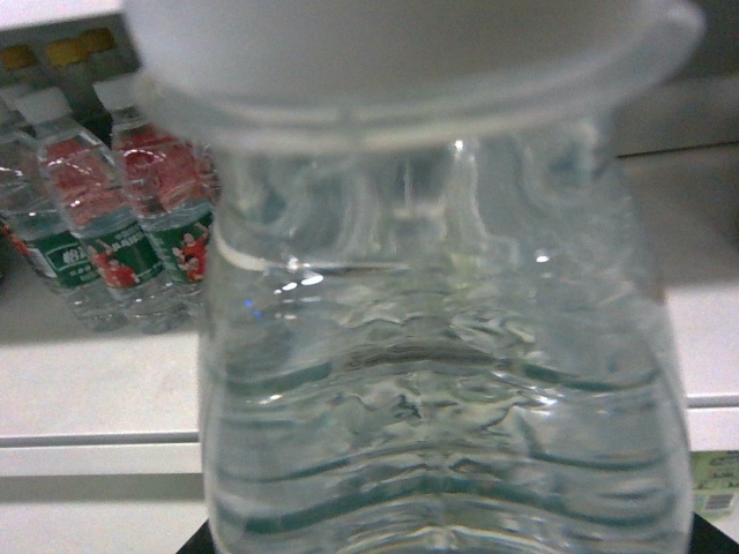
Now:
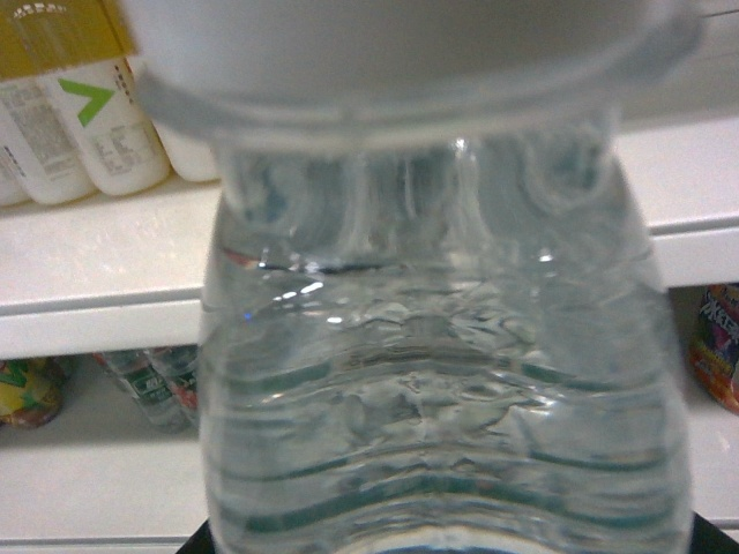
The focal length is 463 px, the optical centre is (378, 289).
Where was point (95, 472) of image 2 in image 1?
[5, 371]
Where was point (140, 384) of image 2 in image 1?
[56, 257]
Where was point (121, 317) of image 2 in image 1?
out of view
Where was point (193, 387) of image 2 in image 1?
[118, 255]
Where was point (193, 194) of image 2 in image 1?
out of view
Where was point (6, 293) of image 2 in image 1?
out of view
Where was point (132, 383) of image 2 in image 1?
[46, 255]
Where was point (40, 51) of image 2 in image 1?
out of view
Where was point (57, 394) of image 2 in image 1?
out of view
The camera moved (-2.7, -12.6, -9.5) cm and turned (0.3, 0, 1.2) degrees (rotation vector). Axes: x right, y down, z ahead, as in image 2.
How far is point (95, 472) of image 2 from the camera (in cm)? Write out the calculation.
Match in image 1: (5, 371)
Lens distortion: small
Corrected for the turn = (5, 371) rotated by (-0.3, 0, -1.2) degrees = (6, 381)
Disparity in y = 381 - 472 = -91 px
Pixels from centre = 381 - 289 = 92 px
Depth = (focal length · move down - pixels from centre · move ahead) / disparity = (463 · (-12.6) - 92 · (-9.5)) / (-91) = (-5833.8 - (-874)) / (-91) = -4959.8 / (-91) = 54.5 cm
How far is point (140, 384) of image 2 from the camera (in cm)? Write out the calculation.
Match in image 1: (56, 257)
Lens distortion: small
Corrected for the turn = (56, 257) rotated by (-0.3, 0, -1.2) degrees = (56, 266)
Disparity in y = 266 - 384 = -118 px
Pixels from centre = 266 - 289 = -23 px
Depth = (focal length · move down - pixels from centre · move ahead) / disparity = (463 · (-12.6) - (-23) · (-9.5)) / (-118) = (-5833.8 - 218.5) / (-118) = -6052.3 / (-118) = 51.3 cm
